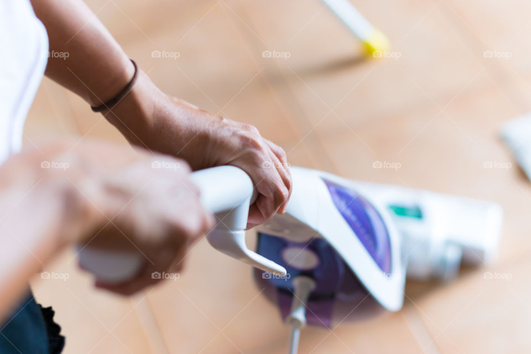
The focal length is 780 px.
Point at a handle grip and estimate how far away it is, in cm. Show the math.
Location: (223, 235)
Edge pixels: (84, 269), (255, 199)
Size in the image = sqrt((255 - 84)^2 + (269 - 199)^2) = 185 px
Real size: about 16.9 cm
Distance from the camera = focal length * real size / size in the image = 780 * 16.9 / 185 = 71.3 cm
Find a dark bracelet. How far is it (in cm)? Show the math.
Location: (119, 94)
Edge pixels: (100, 111), (138, 67)
Size in the image = sqrt((138 - 100)^2 + (111 - 67)^2) = 58 px
Real size: about 6.5 cm
Distance from the camera = focal length * real size / size in the image = 780 * 6.5 / 58 = 87.4 cm
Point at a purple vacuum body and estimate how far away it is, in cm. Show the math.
Location: (327, 264)
Edge pixels: (280, 310), (379, 214)
Size in the image = sqrt((379 - 280)^2 + (310 - 214)^2) = 138 px
Real size: about 19.1 cm
Distance from the camera = focal length * real size / size in the image = 780 * 19.1 / 138 = 108.0 cm
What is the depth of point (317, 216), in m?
0.90
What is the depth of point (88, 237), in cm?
55.4
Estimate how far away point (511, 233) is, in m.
1.39
